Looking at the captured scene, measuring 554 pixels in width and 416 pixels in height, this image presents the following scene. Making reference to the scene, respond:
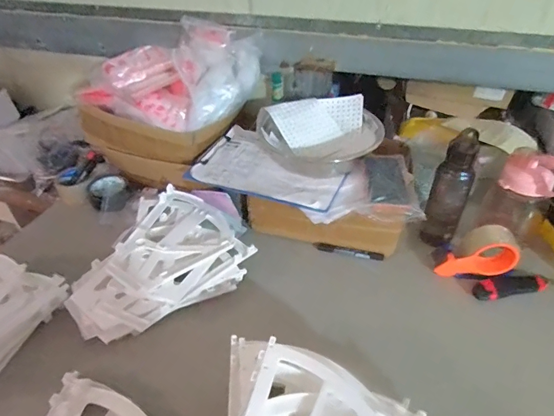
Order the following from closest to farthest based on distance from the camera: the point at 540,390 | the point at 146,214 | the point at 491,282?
the point at 540,390, the point at 491,282, the point at 146,214

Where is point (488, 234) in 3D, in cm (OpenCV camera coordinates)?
(37.8, 4.8, 69.6)

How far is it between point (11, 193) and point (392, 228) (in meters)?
1.077

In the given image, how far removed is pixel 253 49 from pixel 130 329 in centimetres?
63.8

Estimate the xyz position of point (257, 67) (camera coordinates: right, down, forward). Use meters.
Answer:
(-0.046, -0.324, 0.900)

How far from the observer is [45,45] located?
108.1 centimetres

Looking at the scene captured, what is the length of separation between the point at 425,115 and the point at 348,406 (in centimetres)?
78.6

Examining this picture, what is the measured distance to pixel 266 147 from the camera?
86.0 cm

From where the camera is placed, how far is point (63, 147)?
1039 millimetres

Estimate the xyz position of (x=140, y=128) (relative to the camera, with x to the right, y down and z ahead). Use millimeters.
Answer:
(-289, -168, 821)

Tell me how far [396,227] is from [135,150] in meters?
0.598

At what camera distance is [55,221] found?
2.937 feet

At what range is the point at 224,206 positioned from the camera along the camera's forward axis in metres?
0.873

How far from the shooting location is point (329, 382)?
1.598 ft

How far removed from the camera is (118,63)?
2.827 ft

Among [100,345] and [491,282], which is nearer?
[100,345]

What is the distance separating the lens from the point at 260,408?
455 mm

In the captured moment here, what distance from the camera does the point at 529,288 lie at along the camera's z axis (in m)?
0.708

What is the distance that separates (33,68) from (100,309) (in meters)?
1.021

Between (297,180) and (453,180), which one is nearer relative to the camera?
(453,180)

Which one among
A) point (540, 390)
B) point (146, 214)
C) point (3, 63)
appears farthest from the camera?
point (3, 63)

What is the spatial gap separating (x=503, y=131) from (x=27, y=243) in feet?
3.654

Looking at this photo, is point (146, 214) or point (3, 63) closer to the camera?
point (146, 214)
